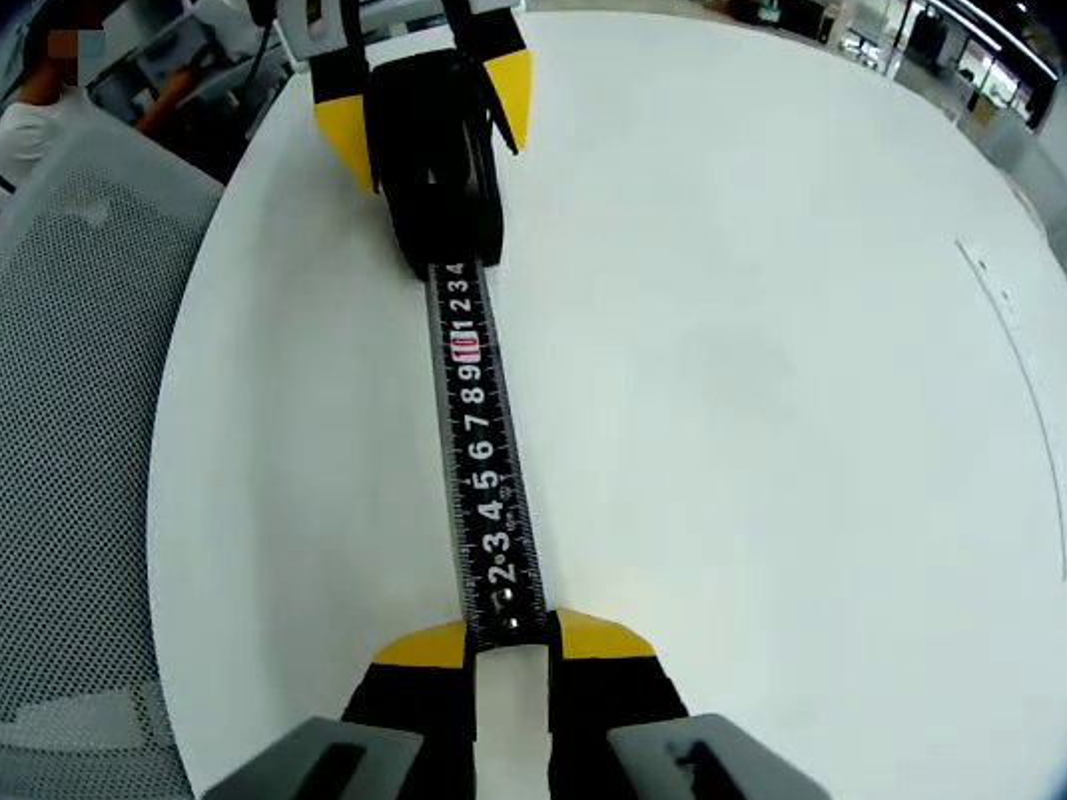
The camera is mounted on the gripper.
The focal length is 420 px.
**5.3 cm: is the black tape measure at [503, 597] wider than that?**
Nope

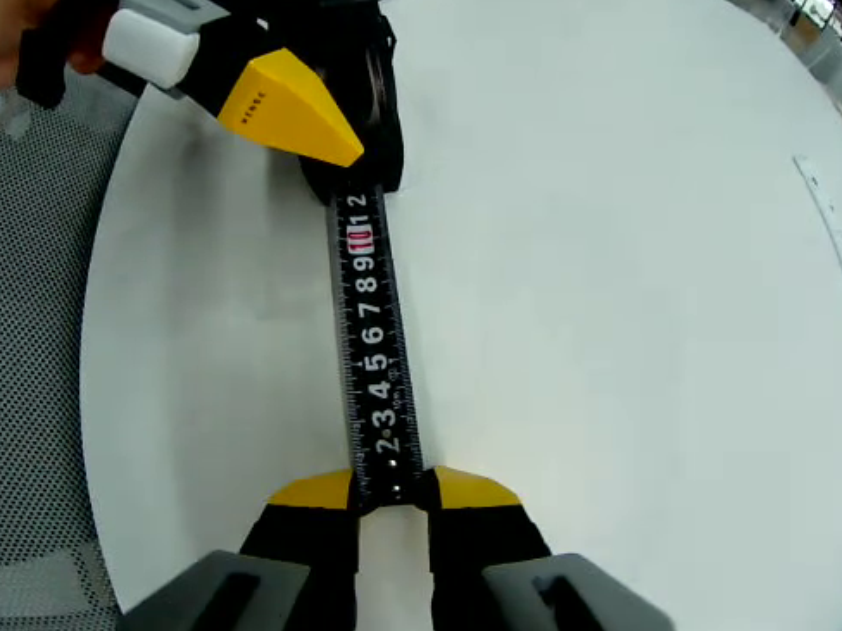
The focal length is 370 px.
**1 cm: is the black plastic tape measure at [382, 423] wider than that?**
Yep

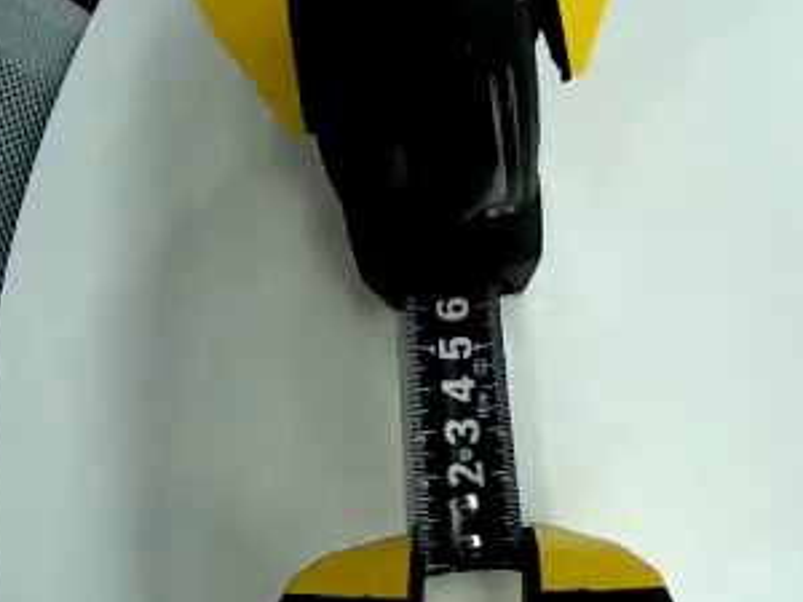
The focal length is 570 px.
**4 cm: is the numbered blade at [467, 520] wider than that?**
Nope

